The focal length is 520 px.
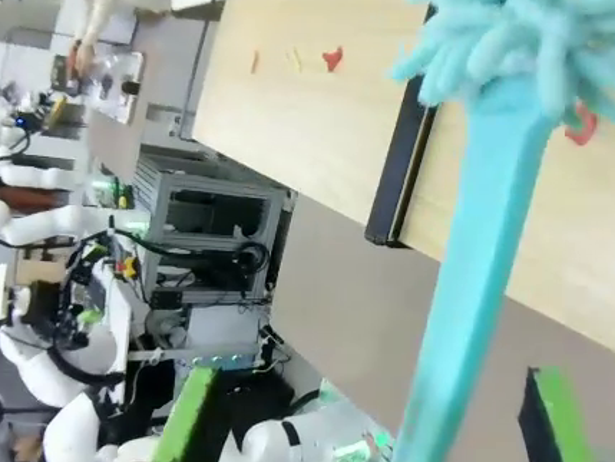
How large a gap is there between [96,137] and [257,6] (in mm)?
2393

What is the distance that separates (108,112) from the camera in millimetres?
2380

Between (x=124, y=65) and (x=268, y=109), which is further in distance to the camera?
(x=124, y=65)

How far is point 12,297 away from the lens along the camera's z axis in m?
0.670

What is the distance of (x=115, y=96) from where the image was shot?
2.261m

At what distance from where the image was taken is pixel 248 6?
577mm

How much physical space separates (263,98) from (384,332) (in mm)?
470

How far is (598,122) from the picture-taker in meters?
0.241

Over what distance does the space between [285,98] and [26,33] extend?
6.055 metres

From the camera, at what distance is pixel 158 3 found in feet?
7.590

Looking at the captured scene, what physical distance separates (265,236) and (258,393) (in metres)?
0.777

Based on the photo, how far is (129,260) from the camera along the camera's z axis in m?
2.310

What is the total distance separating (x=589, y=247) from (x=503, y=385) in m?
0.467

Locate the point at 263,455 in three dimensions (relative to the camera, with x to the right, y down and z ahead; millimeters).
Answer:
(-90, 420, 911)

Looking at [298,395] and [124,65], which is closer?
[124,65]

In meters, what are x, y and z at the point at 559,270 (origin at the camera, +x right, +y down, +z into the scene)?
(0.136, 0.021, 0.257)

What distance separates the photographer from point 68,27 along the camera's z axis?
17.556 ft

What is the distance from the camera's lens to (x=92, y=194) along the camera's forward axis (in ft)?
8.869

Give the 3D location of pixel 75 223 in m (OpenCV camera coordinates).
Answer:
(-1.051, -0.042, 2.183)

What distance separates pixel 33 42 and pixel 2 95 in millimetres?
704

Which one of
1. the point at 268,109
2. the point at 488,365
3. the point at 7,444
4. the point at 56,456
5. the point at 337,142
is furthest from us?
the point at 7,444

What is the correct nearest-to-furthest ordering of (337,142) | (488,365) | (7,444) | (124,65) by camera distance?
(337,142)
(488,365)
(124,65)
(7,444)

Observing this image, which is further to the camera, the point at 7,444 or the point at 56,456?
the point at 7,444
